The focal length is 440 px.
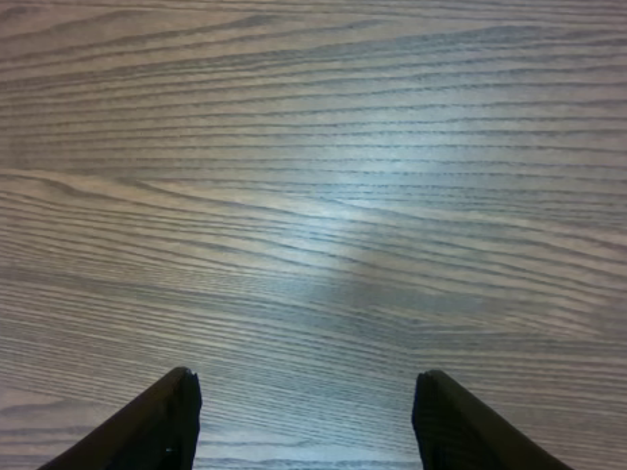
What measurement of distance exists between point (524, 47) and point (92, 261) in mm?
323

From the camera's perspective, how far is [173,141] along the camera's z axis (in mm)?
302

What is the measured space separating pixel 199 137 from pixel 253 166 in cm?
4.4

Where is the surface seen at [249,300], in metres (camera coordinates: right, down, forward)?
(-0.044, 0.044, 0.298)

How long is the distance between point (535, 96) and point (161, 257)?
0.267 metres

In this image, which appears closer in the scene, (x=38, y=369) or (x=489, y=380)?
(x=489, y=380)

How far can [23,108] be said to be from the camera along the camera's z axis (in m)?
0.314

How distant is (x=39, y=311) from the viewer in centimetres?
31.6

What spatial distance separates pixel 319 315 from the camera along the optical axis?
29.3cm

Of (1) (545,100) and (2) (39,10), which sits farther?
(2) (39,10)

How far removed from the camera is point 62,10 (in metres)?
0.310

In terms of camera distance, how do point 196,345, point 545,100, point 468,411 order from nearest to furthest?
point 468,411, point 545,100, point 196,345

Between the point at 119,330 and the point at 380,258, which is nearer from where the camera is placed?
the point at 380,258

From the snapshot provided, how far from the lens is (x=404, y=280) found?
0.286 meters

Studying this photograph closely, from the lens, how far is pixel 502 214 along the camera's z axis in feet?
0.913

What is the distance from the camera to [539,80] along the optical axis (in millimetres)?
274

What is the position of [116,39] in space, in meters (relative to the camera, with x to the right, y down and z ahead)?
(-0.140, -0.139, 0.306)

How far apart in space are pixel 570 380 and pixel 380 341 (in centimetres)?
12.0

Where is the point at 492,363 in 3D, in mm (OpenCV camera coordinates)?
(114, 82, 281)

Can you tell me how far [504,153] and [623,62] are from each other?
0.290 feet

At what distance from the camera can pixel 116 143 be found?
30.7 cm

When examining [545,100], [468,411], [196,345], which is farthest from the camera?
[196,345]

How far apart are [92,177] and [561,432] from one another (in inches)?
14.02
